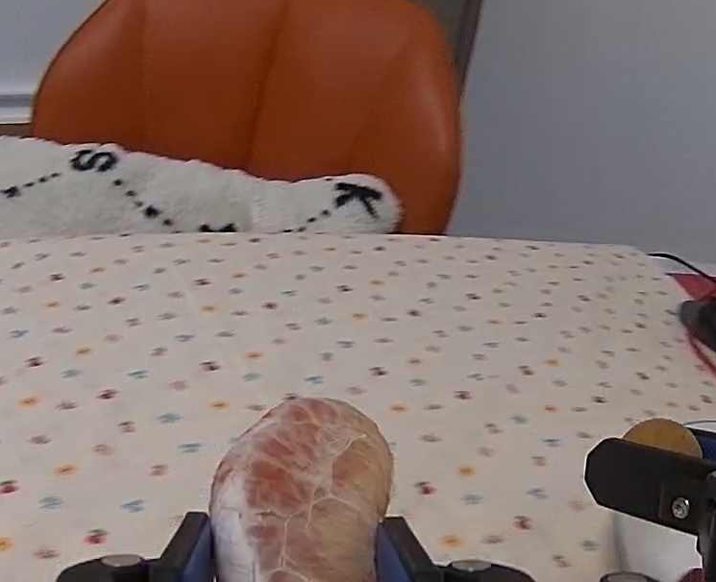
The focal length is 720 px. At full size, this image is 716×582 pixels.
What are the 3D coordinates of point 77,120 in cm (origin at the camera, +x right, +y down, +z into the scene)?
(-30.4, -19.4, 73.3)

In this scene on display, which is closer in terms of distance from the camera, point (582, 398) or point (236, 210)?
point (582, 398)

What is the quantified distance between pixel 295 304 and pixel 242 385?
89 mm

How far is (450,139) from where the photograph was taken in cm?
71.6

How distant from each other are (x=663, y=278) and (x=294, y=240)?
0.32m

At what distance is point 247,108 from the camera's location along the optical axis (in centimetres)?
80.1

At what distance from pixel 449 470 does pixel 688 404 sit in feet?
0.62

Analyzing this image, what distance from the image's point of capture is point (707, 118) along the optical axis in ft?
3.61

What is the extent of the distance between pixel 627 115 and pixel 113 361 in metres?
1.21

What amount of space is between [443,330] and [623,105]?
3.472 feet

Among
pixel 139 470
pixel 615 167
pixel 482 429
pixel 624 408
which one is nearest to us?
pixel 139 470

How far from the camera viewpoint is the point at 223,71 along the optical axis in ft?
2.57

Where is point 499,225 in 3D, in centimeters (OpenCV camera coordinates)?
(34.0, -16.1, 170.4)

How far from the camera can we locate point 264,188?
730 mm

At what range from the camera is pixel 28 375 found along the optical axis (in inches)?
12.61

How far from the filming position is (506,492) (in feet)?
1.03

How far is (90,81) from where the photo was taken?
73.4cm

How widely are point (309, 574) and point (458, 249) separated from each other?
1.395 ft

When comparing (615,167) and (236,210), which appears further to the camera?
(615,167)

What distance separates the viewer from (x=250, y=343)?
1.243 ft

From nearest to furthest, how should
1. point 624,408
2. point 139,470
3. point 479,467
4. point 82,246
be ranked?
point 139,470 < point 479,467 < point 624,408 < point 82,246

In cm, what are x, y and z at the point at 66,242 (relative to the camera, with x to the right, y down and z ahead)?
(-19.0, -3.5, 44.3)

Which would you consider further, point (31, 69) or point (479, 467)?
point (31, 69)
